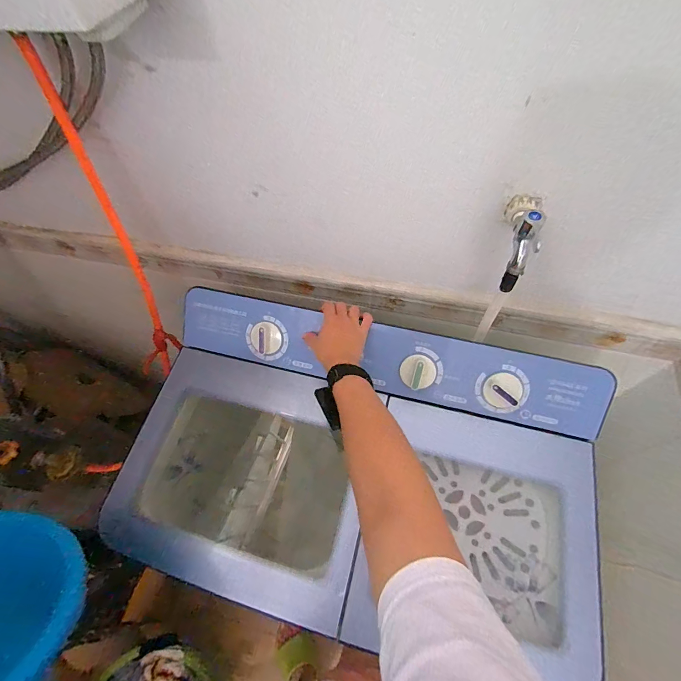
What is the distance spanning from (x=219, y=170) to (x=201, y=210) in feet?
0.306

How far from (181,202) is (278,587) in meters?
0.670

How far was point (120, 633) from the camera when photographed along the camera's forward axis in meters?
0.938

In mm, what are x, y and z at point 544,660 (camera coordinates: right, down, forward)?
(265, 416, 455)

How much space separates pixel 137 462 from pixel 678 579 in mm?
918

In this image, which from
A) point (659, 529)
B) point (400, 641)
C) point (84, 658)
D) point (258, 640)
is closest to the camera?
point (400, 641)

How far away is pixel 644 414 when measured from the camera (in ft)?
2.284

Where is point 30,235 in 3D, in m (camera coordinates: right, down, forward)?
(-0.751, -0.255, 0.849)

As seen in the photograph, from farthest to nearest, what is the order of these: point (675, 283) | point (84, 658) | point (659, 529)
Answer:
point (84, 658) → point (659, 529) → point (675, 283)

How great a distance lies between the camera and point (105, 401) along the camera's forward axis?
125.1 centimetres

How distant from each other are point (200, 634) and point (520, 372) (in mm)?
1124

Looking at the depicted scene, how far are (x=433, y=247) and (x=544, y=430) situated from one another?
376 millimetres

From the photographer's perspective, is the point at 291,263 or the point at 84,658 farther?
the point at 84,658

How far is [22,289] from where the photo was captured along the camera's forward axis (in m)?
0.961

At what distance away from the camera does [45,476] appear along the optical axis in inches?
33.65

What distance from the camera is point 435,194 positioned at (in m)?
0.622

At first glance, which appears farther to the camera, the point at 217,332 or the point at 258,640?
the point at 258,640

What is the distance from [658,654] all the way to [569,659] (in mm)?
265

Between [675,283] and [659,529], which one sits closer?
[675,283]

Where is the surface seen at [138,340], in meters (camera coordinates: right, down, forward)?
(-0.742, 0.001, 1.288)

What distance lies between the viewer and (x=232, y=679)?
0.988 meters

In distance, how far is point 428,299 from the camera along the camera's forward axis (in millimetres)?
672

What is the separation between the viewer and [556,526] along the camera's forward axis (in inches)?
21.26
